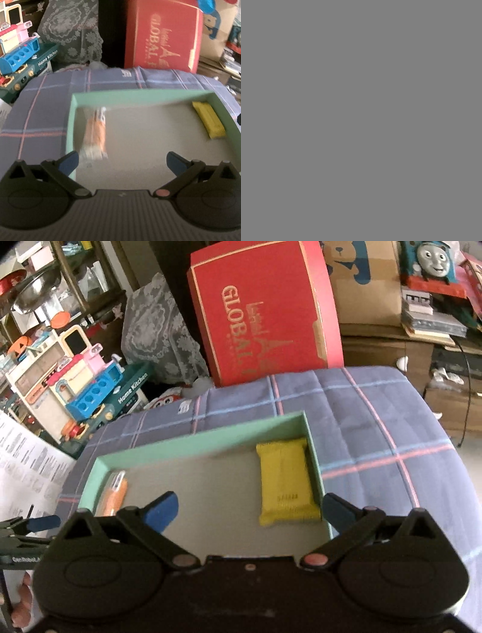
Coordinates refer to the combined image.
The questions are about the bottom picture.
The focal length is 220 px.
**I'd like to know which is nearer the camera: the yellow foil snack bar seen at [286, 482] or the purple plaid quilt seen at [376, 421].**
yellow foil snack bar

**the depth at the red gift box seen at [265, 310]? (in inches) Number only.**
17.5

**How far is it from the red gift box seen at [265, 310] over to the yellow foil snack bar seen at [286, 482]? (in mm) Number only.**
391

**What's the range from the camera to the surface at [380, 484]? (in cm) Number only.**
23.9

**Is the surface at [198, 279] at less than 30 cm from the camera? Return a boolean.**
false

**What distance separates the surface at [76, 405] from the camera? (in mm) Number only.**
656

